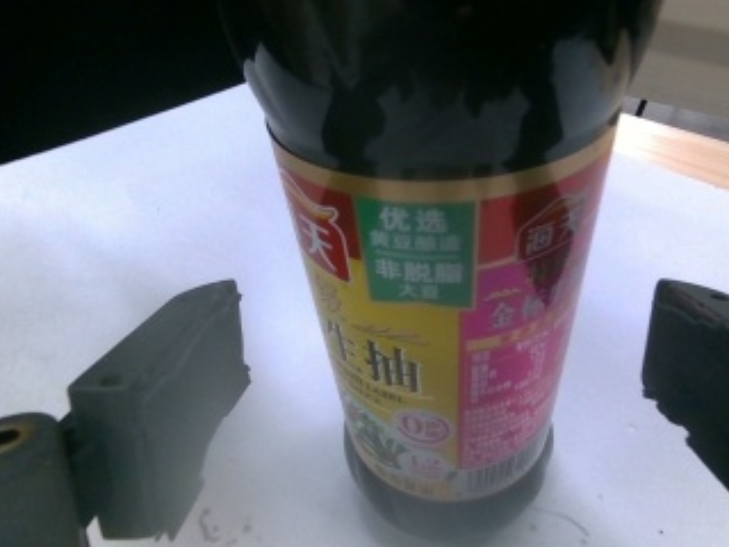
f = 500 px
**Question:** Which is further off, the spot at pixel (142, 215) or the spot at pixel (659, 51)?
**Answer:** The spot at pixel (659, 51) lies farther out.

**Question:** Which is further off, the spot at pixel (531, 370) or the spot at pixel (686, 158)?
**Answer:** The spot at pixel (686, 158) lies farther out.

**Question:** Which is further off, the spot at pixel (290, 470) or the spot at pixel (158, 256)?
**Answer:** The spot at pixel (158, 256) lies farther out.

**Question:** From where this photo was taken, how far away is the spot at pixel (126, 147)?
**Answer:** Maybe 39.0 centimetres.

